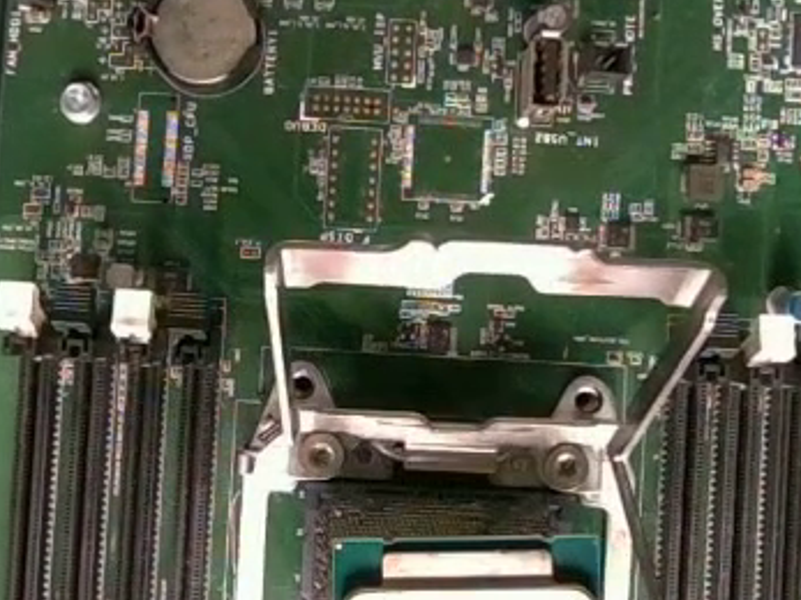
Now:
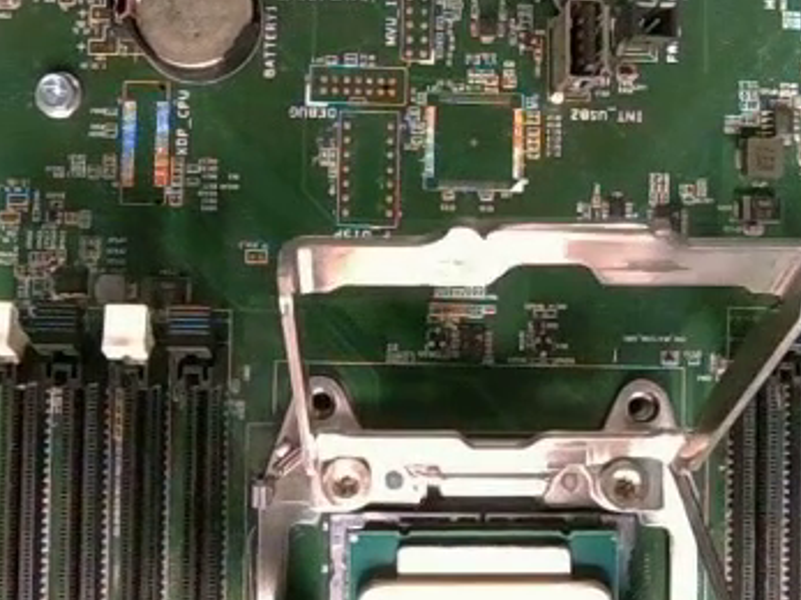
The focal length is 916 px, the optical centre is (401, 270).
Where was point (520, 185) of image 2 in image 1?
[487, 198]
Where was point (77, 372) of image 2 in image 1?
[88, 347]
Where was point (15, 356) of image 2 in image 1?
[34, 331]
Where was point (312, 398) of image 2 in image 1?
[293, 380]
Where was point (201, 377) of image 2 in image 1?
[197, 356]
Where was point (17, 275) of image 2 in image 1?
[37, 260]
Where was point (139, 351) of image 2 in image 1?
[143, 331]
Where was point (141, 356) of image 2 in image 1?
[145, 335]
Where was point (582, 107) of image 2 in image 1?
[545, 131]
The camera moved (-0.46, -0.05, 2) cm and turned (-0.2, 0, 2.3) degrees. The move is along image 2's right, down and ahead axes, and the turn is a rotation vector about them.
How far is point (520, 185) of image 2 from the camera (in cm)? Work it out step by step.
In image 1: (487, 198)
Lens distortion: small
Without the rotation = (487, 198) rotated by (0.2, 0, -2.3) degrees = (484, 191)
Disparity in x = 484 - 520 = -36 px
Pixels from centre = 484 - 401 = 83 px
Depth = (focal length × move right - pixels from centre × move ahead) / disparity = (916 × (-0.46) - 83 × 2) / (-36) = (-421.36 - 166) / (-36) = -587.36 / (-36) = 16.3 cm
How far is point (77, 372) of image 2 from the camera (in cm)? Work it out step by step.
In image 1: (88, 347)
Lens distortion: small
Without the rotation = (88, 347) rotated by (0.2, 0, -2.3) degrees = (91, 356)
Disparity in y = 356 - 372 = -16 px
Pixels from centre = 356 - 270 = 86 px
Depth = (focal length × move down - pixels from centre × move ahead) / disparity = (916 × (-0.05) - 86 × 2) / (-16) = (-45.8 - 172) / (-16) = -217.8 / (-16) = 13.6 cm
